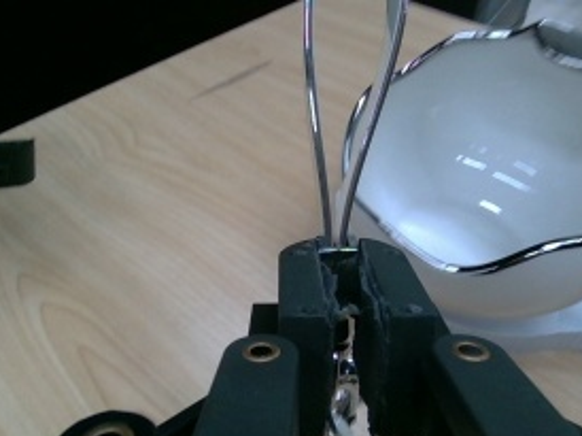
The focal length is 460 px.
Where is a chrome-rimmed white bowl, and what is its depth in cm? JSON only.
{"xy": [515, 183], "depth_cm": 23.7}
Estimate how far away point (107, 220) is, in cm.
28.9
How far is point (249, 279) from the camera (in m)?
0.257
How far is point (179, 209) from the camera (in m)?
0.294
